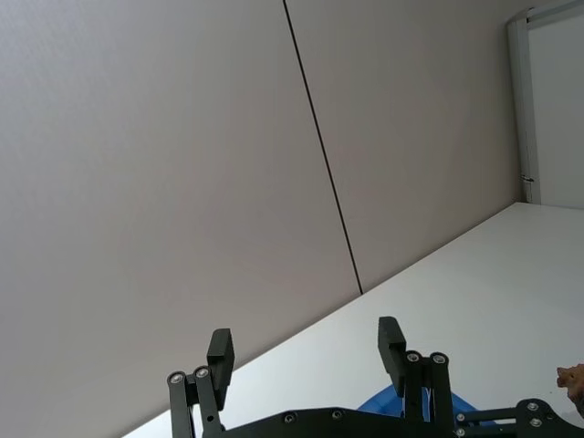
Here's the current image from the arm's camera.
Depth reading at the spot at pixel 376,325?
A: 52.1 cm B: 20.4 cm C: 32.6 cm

A: 52.1 cm

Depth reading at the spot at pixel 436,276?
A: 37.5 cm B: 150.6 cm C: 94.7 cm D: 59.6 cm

D: 59.6 cm

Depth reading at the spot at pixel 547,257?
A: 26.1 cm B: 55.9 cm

B: 55.9 cm

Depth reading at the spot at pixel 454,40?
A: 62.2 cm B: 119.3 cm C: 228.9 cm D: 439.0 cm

A: 62.2 cm

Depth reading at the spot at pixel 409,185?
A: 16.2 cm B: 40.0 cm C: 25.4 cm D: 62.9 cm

D: 62.9 cm

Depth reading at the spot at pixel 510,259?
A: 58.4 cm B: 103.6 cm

A: 58.4 cm

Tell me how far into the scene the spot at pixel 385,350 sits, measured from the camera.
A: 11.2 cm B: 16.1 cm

B: 16.1 cm

